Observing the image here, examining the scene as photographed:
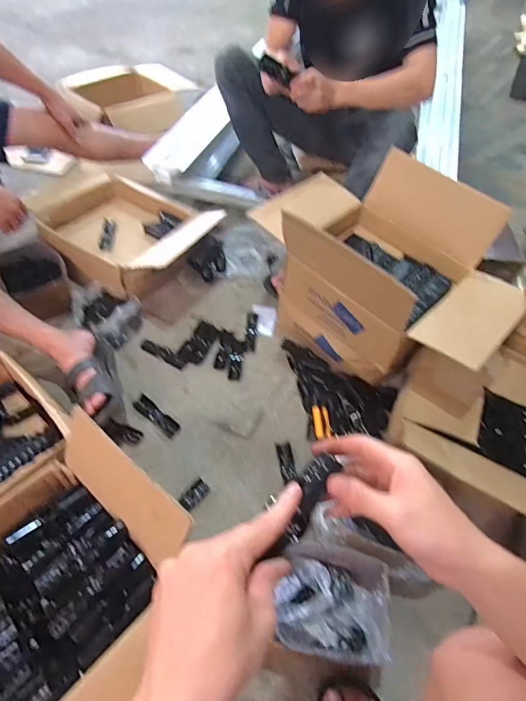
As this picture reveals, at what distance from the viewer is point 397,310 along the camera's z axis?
31.19 inches

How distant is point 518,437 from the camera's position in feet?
2.81

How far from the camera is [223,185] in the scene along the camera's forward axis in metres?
1.29

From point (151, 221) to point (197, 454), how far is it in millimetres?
694

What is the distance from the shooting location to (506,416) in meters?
0.88

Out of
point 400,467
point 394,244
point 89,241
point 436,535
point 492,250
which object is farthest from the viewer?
point 492,250

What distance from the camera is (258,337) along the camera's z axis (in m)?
1.14

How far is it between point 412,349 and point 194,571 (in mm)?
771

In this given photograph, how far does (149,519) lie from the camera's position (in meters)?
0.63

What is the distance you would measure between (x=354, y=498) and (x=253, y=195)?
1.09 m

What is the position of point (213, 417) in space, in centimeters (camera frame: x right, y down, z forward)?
(-10.9, 14.9, 98.1)

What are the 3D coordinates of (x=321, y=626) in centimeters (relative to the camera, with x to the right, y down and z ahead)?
(9.8, 46.1, 74.0)

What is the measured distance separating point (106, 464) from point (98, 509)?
0.10 meters

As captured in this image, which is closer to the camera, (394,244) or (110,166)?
(394,244)

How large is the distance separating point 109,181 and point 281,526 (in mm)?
1242

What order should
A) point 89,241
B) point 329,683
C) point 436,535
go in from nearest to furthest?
point 436,535
point 329,683
point 89,241

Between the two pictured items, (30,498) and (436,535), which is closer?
(436,535)

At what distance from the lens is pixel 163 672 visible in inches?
10.60

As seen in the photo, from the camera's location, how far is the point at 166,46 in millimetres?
2311

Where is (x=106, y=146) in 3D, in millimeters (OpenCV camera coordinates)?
(-502, -652, 1416)

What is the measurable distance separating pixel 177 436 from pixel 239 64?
1024 mm

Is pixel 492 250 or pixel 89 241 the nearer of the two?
pixel 89 241

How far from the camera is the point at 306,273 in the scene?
94.6 centimetres
